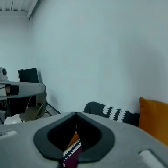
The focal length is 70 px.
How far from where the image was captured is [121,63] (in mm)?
406

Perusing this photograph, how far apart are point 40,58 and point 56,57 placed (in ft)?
2.201

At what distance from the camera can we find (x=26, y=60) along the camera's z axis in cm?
131.9

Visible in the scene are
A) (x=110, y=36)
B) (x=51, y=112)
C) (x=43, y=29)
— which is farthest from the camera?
(x=51, y=112)

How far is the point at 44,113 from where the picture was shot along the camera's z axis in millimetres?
780

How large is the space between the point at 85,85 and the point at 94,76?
137 millimetres

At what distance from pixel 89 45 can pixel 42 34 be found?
1051mm

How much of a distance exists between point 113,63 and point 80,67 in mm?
298

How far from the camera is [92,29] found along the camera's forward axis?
1.410ft

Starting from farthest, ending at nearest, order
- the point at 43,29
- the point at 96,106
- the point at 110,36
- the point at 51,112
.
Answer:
the point at 51,112 > the point at 43,29 > the point at 96,106 > the point at 110,36

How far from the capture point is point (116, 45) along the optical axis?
38.7 cm

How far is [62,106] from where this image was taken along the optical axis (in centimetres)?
105.2

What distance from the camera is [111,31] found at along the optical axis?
0.366 meters

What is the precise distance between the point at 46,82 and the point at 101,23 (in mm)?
1297

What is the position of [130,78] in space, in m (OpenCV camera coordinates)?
(0.308, -0.033, 0.398)

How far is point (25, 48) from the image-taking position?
48.00 inches

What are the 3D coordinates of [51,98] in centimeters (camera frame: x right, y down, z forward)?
(-66.0, 30.8, 125.9)

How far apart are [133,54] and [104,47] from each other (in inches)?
8.03

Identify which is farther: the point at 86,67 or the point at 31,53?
the point at 31,53

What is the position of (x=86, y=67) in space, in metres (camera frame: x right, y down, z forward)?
(0.021, -0.147, 0.578)

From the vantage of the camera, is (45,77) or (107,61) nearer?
(107,61)

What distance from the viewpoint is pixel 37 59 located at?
1.254 metres

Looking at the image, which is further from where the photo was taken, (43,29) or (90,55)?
(43,29)
